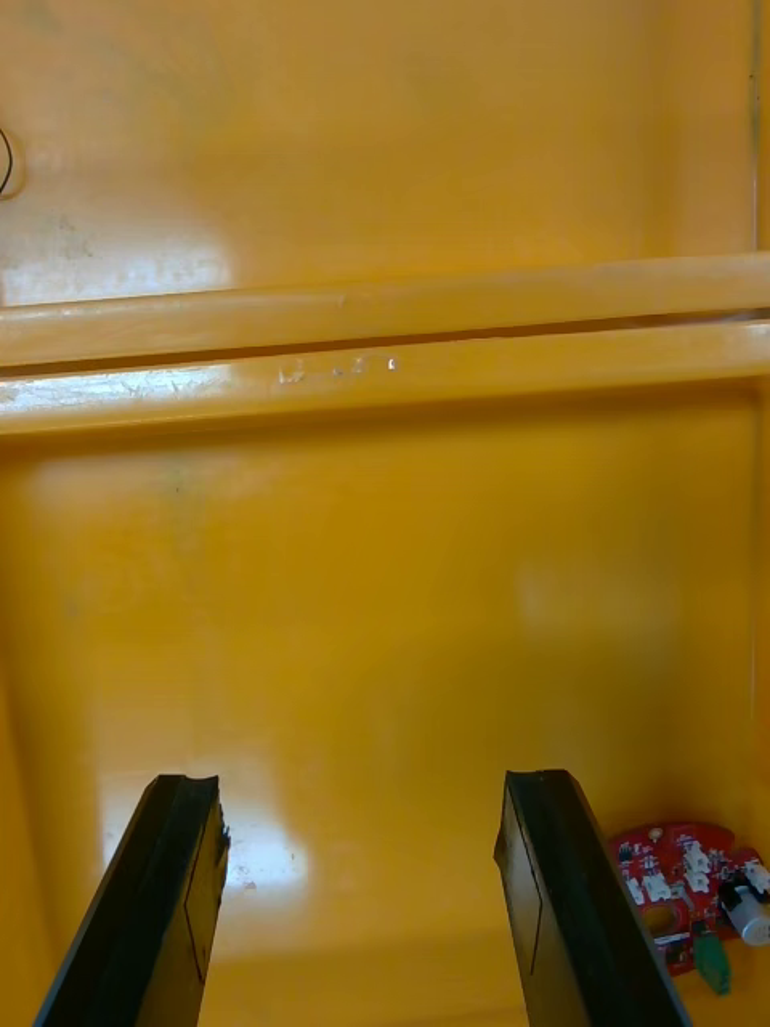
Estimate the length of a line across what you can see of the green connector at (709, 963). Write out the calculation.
Actual size ≈ 1.3 cm
Opposite edges: (696, 968), (726, 958)
Apparent size = √((726 - 696)² + (968 - 958)²) = 32 px
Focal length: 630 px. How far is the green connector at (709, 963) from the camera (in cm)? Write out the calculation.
Distance from the camera = focal length · actual size / apparent size = 630 · 1.3 / 32 = 25.6 cm
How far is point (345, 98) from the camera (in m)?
0.217
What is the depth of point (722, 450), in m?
0.242
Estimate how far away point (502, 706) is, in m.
0.254
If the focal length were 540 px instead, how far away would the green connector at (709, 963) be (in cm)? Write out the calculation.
Distance from the camera = focal length · actual size / apparent size = 540 · 1.3 / 32 = 21.9 cm
